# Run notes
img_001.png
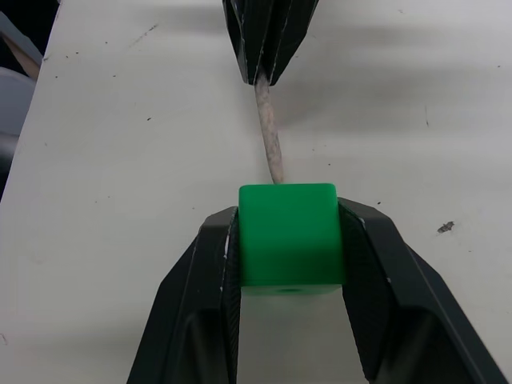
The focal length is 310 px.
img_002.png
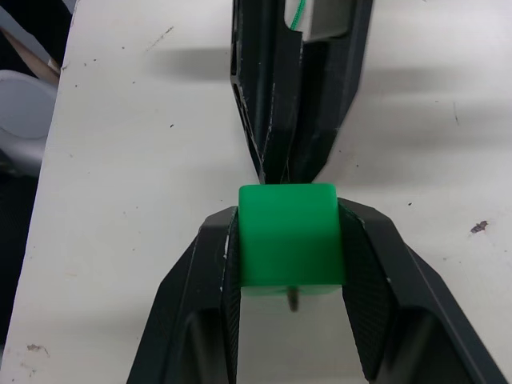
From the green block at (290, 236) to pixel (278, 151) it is 2 centimeters.
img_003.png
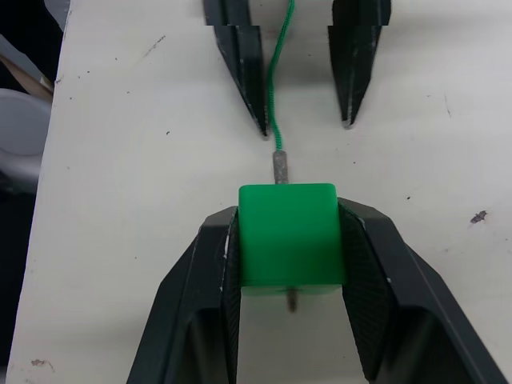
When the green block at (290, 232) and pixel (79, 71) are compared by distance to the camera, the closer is the green block at (290, 232).
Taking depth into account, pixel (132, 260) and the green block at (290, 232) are 6 centimeters apart.
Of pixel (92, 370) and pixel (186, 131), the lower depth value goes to pixel (92, 370).
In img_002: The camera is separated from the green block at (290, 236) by 8 centimeters.
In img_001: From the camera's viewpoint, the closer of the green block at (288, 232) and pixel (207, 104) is the green block at (288, 232).
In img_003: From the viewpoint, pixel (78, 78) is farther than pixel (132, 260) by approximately 3 centimeters.
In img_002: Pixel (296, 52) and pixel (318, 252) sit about 5 centimeters from each other.
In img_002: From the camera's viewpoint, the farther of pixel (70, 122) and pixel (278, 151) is pixel (70, 122).
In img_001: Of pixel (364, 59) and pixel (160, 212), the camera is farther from pixel (364, 59).
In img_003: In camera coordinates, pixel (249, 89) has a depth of 11 centimeters.
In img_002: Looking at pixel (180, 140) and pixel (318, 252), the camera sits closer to pixel (318, 252).
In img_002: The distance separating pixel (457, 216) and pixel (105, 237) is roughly 13 centimeters.
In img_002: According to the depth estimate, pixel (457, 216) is 11 centimeters from the camera.
